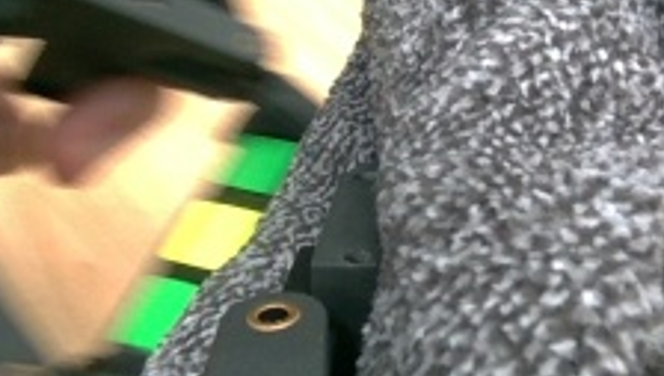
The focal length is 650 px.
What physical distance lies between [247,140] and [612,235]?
96mm

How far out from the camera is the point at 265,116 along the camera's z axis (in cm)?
14.6

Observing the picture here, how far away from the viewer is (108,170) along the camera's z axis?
292mm

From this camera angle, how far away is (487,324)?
2.31 inches

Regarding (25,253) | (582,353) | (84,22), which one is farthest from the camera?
(25,253)

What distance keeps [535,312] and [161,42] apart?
0.313 ft

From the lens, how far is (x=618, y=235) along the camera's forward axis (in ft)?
0.20

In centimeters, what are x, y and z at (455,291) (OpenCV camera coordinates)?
(1.2, 1.0, 6.1)

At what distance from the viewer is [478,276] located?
0.200ft

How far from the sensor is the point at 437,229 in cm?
6.4

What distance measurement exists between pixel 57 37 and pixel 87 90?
0.02m

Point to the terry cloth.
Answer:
(555, 188)

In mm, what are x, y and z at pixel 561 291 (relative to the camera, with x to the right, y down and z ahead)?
(22, 10, 59)

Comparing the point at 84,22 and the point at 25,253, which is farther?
the point at 25,253

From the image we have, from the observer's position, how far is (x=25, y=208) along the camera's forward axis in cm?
27.5

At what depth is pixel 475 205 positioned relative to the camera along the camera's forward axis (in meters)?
0.06

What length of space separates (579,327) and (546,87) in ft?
0.08
